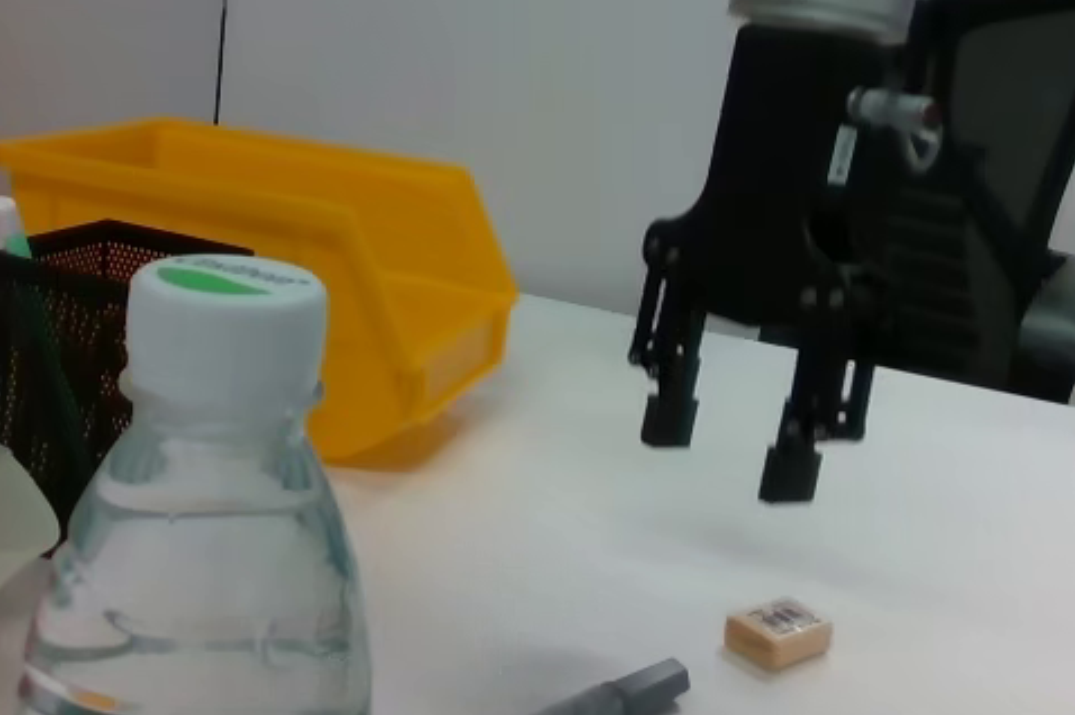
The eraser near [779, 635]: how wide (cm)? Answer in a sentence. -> The width of the eraser near [779, 635] is 2.4 cm.
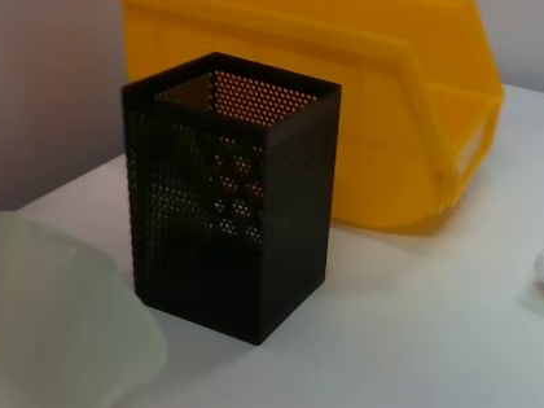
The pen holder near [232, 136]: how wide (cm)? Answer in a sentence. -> The width of the pen holder near [232, 136] is 9.5 cm.
